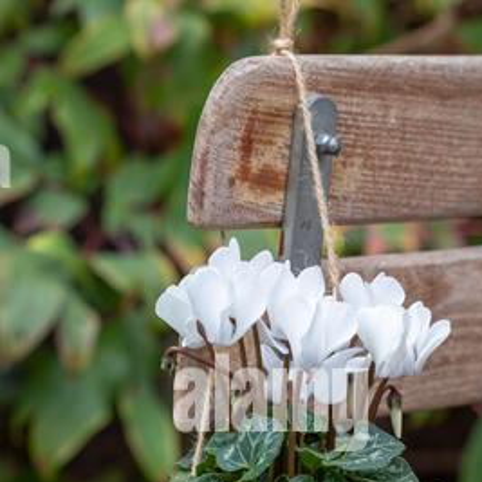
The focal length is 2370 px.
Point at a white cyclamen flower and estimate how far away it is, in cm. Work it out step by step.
Pixel: (219, 298)
Opposite edges: (172, 327), (275, 262)
Size in pixels = √((275 - 172)² + (327 - 262)²) = 122 px
Actual size ≈ 6.2 cm
Depth = focal length × actual size / size in pixels = 2370 × 6.2 / 122 = 120.4 cm
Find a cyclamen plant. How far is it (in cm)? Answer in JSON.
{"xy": [313, 472], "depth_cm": 122.7}
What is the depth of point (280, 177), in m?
1.354
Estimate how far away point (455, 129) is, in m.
1.475
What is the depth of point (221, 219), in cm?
131.4
